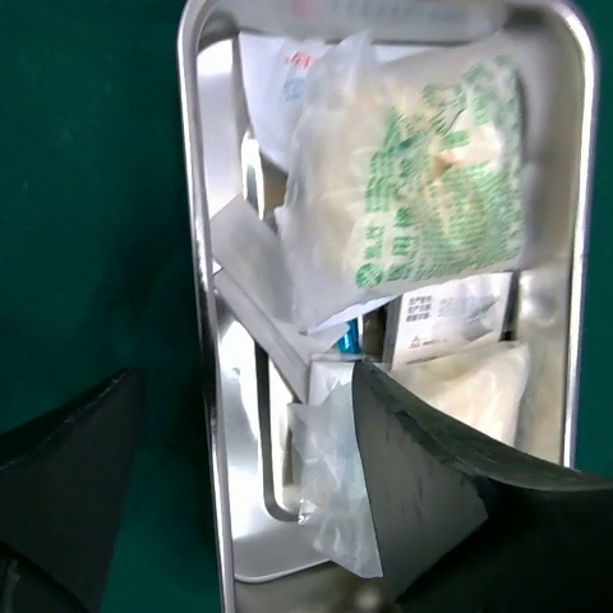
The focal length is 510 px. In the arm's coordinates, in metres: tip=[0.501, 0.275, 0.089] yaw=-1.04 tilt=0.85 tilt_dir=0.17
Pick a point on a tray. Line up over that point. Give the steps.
Tray: at (201, 256)
Spot straight below the gripper: (200, 346)
Offset right in the picture ≈ -0.010 m
Offset up in the picture ≈ 0.035 m
Picture right, in the arm's axes = (cos(yaw), sin(yaw)) = (cos(-1.04), sin(-1.04)) = (0.506, -0.862)
Picture up, in the arm's axes = (-sin(yaw), cos(yaw)) = (0.862, 0.506)
Move = offset right × picture right + offset up × picture up = -0.010 × (0.506, -0.862) + 0.035 × (0.862, 0.506) = (0.025, 0.026) m
New position = tip + move = (0.501, 0.275) + (0.025, 0.026) = (0.526, 0.301) m
Length of the move = √(0.025² + 0.026²) = 0.036 m
Lined up before moving (within 0.02 m)? 0.036 ≥ 0.02, so no
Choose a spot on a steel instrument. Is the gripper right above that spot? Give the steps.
Steel instrument: at (268, 441)
Spot straight below the gripper: (200, 346)
Offset right in the picture ≈ 0.030 m
Offset up in the picture ≈ -0.044 m
Picture right, in the arm's axes = (cos(yaw), sin(yaw)) = (cos(-1.04), sin(-1.04)) = (0.506, -0.862)
Picture up, in the arm's axes = (-sin(yaw), cos(yaw)) = (0.862, 0.506)
Move = offset right × picture right + offset up × picture up = 0.030 × (0.506, -0.862) + (-0.044) × (0.862, 0.506) = (-0.023, -0.048) m
New position = tip + move = (0.501, 0.275) + (-0.023, -0.048) = (0.478, 0.227) m
Length of the move = √((-0.023)² + (-0.048)²) = 0.053 m
Lined up (within 0.02 m)? 0.053 ≥ 0.02, so no
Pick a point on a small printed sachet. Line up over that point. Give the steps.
Small printed sachet: at (448, 319)
Spot straight below the gripper: (200, 346)
Offset right in the picture ≈ 0.089 m
Offset up in the picture ≈ 0.009 m
Picture right, in the arm's axes = (cos(yaw), sin(yaw)) = (cos(-1.04), sin(-1.04)) = (0.506, -0.862)
Picture up, in the arm's axes = (-sin(yaw), cos(yaw)) = (0.862, 0.506)
Move = offset right × picture right + offset up × picture up = 0.089 × (0.506, -0.862) + 0.009 × (0.862, 0.506) = (0.053, -0.072) m
New position = tip + move = (0.501, 0.275) + (0.053, -0.072) = (0.554, 0.203) m
Length of the move = √(0.053² + (-0.072)²) = 0.089 m
Lined up before moving (within 0.02 m)? 0.089 ≥ 0.02, so no
